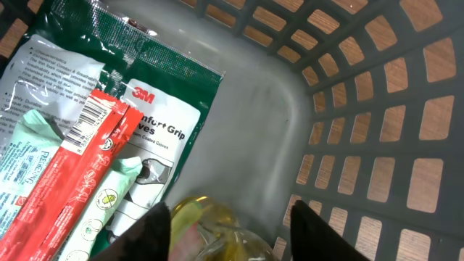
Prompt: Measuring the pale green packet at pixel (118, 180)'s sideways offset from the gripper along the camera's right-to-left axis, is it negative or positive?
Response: Positive.

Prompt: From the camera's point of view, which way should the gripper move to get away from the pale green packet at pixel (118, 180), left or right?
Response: Right.

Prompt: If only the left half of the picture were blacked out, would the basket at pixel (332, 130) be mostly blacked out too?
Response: No.

